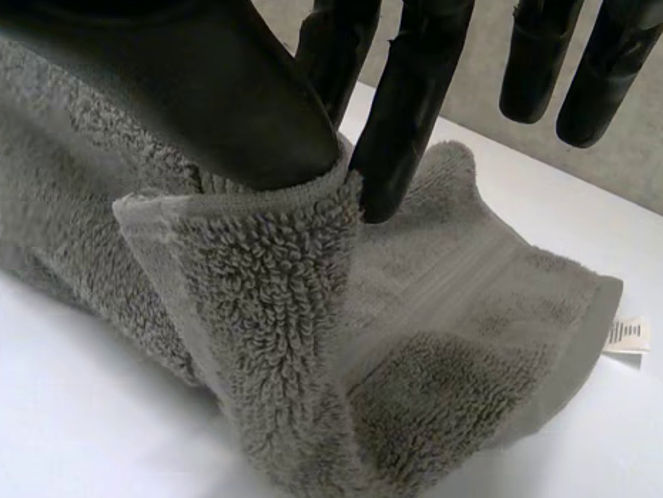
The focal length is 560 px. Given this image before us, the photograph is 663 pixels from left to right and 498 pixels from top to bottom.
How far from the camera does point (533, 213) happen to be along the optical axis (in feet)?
1.758

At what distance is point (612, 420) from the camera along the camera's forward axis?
12.26 inches

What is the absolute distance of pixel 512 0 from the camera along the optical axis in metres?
0.637

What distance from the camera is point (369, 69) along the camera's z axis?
2.487ft

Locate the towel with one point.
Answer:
[381, 354]

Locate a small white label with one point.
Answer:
(628,338)

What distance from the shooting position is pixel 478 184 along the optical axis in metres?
0.565

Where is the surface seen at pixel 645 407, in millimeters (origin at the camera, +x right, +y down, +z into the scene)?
(190, 96, 327)

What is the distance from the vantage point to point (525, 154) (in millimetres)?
673

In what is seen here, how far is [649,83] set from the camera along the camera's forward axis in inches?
22.88

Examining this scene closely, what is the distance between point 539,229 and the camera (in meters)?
0.508

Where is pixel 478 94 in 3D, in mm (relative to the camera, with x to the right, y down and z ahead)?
(182, -190, 689)
